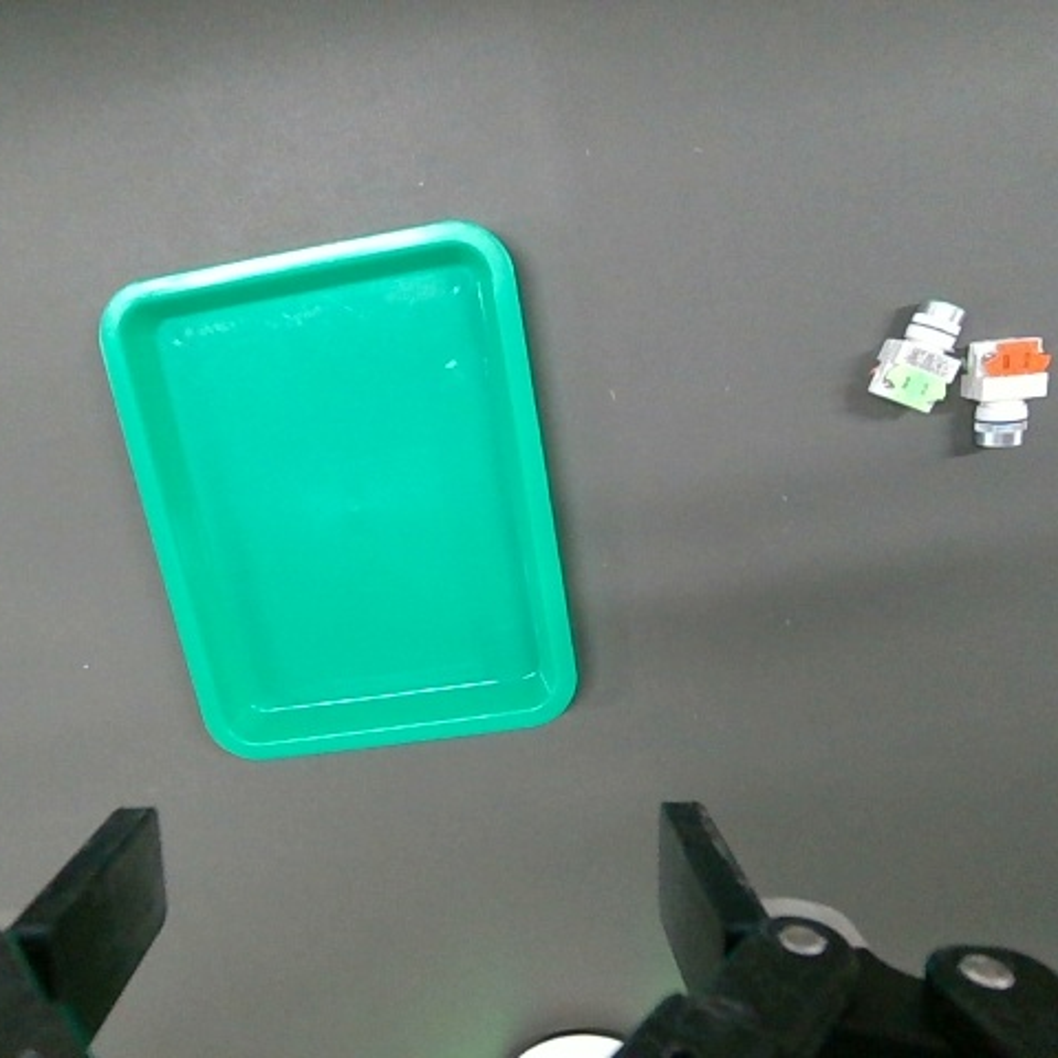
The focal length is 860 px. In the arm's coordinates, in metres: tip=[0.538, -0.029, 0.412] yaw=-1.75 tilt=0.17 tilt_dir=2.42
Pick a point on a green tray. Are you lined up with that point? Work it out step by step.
Green tray: at (331, 424)
Where the gripper would land: (507, 486)
Offset right in the image ≈ -0.116 m
Offset up in the image ≈ 0.042 m
Image right, in the arm's axes = (cos(yaw), sin(yaw)) = (cos(-1.75), sin(-1.75)) = (-0.178, -0.984)
Image up, in the arm's axes = (-sin(yaw), cos(yaw)) = (0.984, -0.178)
Move = offset right × image right + offset up × image up = -0.116 × (-0.178, -0.984) + 0.042 × (0.984, -0.178) = (0.062, 0.107) m
New position = tip + move = (0.538, -0.029) + (0.062, 0.107) = (0.600, 0.078) m
Length of the move = √(0.062² + 0.107²) = 0.124 m
Lined up (within 0.02 m)? 0.124 ≥ 0.02, so no
